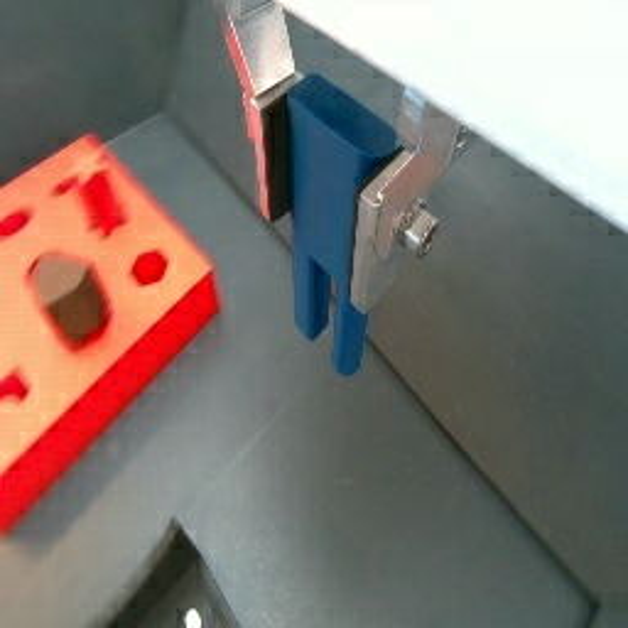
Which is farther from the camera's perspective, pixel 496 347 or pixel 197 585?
pixel 496 347

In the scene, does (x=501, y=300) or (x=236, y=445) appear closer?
(x=501, y=300)

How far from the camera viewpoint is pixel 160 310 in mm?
337

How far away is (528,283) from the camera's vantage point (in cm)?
30.3

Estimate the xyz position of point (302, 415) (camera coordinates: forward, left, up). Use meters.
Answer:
(0.351, 0.003, -0.070)

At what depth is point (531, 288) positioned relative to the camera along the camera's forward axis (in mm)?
301

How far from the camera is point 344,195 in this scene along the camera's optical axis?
12.1 cm

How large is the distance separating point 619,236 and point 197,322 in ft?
1.16

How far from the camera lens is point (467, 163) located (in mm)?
327

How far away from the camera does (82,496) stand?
1.029ft

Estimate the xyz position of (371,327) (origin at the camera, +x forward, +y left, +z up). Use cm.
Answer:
(37.8, -6.4, -1.0)

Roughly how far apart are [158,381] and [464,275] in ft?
0.95

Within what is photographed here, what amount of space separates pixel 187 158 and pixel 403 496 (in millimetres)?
407

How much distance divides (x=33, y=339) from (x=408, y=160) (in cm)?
34.1

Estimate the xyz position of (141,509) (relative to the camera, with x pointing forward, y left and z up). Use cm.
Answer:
(31.1, 13.6, -12.0)

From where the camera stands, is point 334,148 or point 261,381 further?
point 261,381

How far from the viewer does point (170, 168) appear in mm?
499

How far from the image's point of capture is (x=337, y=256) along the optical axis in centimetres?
13.8

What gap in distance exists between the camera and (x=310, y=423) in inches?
13.71

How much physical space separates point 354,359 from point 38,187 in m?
0.40

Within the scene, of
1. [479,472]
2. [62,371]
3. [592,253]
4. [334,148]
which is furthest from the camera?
[479,472]

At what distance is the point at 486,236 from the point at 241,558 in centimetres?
27.9

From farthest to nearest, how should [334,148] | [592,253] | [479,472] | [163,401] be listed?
[163,401]
[479,472]
[592,253]
[334,148]
